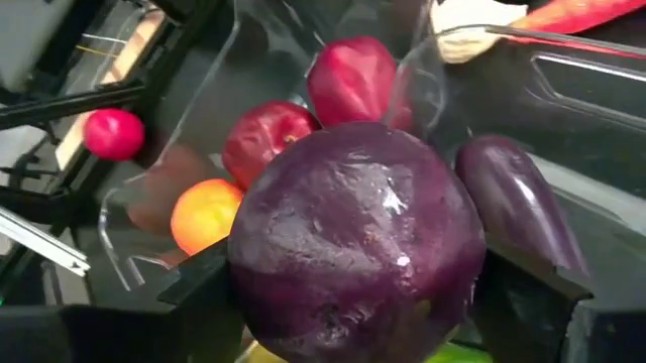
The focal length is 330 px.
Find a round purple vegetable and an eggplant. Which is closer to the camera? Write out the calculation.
Round purple vegetable: at (352, 242), depth: about 6.9 cm
Eggplant: at (515, 197), depth: about 18.0 cm
Compare the depths: 6.9 < 18.0
Answer: round purple vegetable
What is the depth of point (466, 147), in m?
0.20
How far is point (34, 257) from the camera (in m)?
0.50
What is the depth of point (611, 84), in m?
0.20
